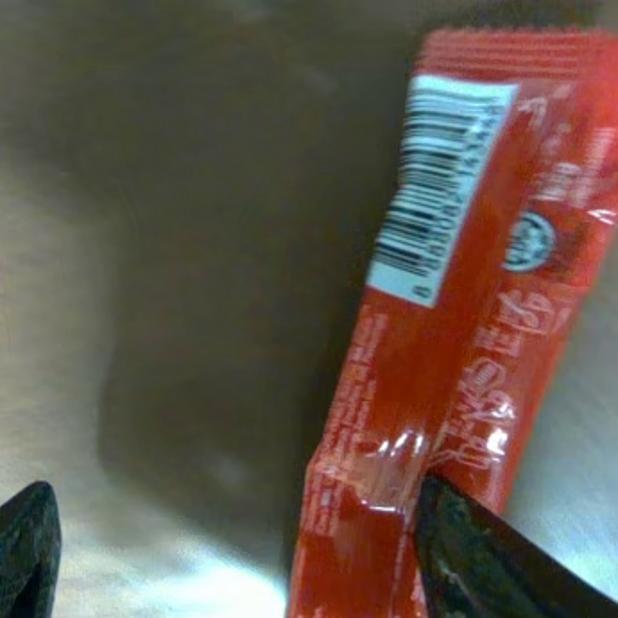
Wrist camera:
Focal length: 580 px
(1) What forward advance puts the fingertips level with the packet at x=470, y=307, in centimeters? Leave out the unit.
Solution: 0.8
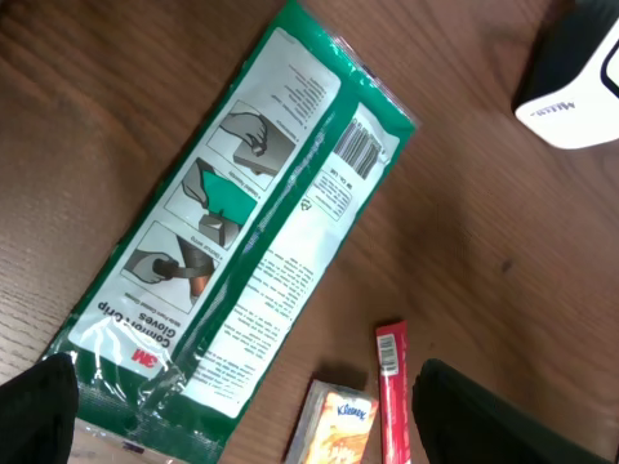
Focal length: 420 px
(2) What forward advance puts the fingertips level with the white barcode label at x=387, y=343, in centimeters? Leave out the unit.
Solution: 19.5
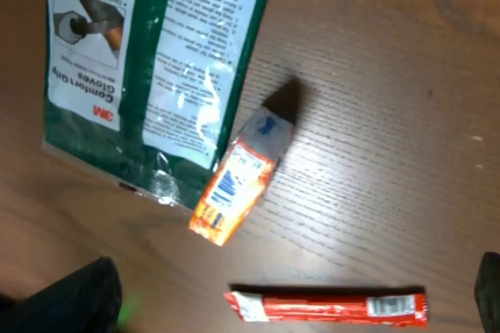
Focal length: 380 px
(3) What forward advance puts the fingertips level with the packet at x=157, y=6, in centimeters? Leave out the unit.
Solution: 16.1
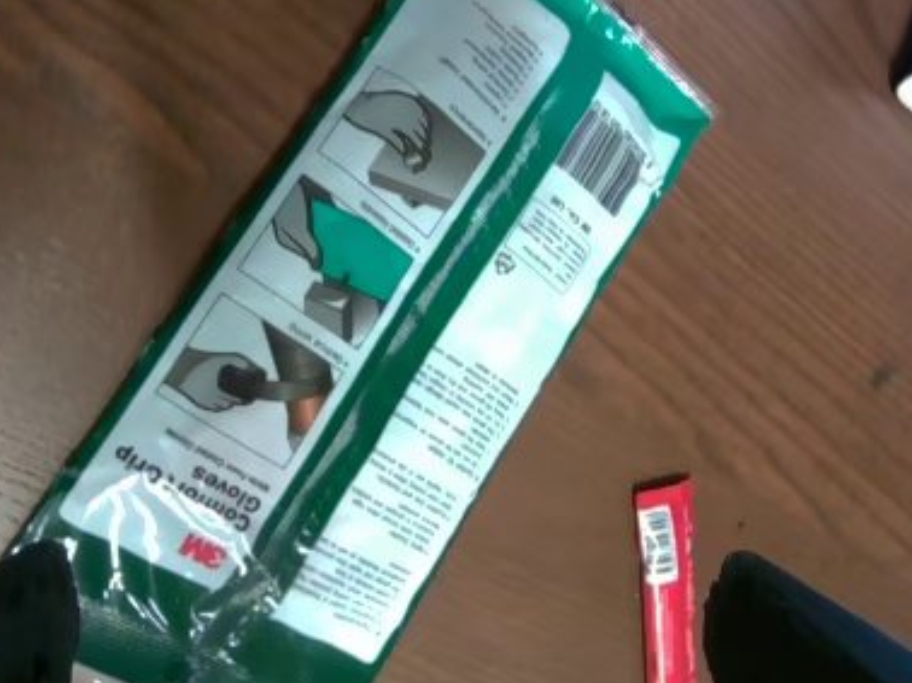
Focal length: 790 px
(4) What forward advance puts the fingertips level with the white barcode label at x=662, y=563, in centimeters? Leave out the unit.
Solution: 19.0
